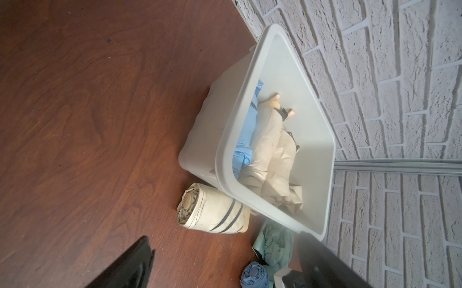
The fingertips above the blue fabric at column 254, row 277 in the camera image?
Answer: yes
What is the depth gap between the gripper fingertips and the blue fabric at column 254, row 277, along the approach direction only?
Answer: 12.6 cm
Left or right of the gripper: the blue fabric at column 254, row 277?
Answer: right
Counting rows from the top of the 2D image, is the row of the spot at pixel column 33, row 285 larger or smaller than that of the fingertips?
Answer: larger
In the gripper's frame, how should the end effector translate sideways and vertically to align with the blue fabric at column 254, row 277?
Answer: 5.6 cm right, 29.2 cm down
